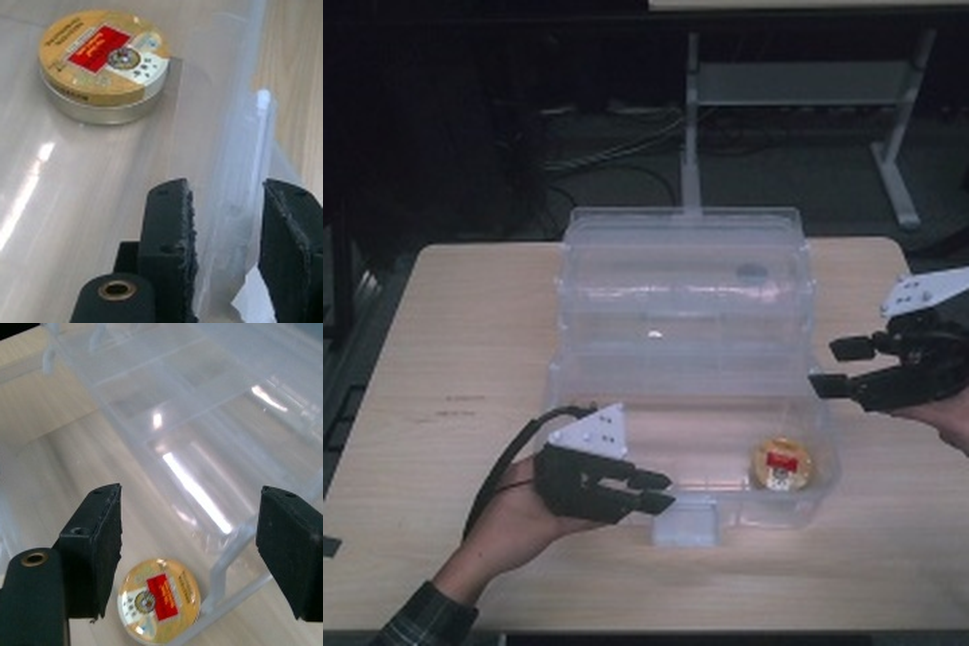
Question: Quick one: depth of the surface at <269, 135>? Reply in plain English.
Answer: The surface at <269, 135> sits about 11.7 cm away.

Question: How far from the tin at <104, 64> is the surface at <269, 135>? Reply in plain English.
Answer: They're about 14.6 cm apart.

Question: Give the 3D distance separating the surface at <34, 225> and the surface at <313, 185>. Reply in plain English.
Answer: It comes to 14.6 cm.

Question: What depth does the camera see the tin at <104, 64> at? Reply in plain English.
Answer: 24.4 cm from the camera.

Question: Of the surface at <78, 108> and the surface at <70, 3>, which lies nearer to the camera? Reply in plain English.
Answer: Pretty sure it's the surface at <78, 108>.

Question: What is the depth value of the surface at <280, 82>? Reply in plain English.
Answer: I'd estimate 29.1 cm.

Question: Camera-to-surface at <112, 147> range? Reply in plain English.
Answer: It's about 24.6 cm away.

